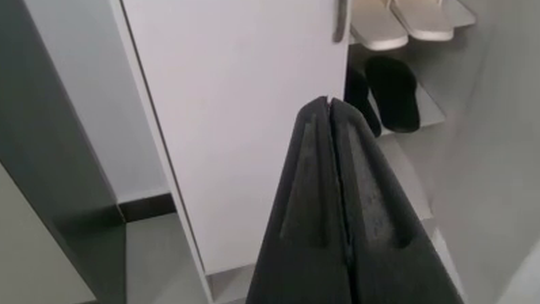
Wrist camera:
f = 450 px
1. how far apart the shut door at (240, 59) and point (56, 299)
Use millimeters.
The distance is about 607 mm.
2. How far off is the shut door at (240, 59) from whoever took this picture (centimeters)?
Roughly 56.4 cm from the viewpoint.
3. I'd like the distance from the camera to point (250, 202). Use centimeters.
The camera is 78.1 cm from point (250, 202).
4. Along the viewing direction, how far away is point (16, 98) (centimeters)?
Around 66.2 cm.
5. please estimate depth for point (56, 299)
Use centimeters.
Looks like 85.6 cm.
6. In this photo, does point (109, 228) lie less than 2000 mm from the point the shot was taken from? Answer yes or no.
yes
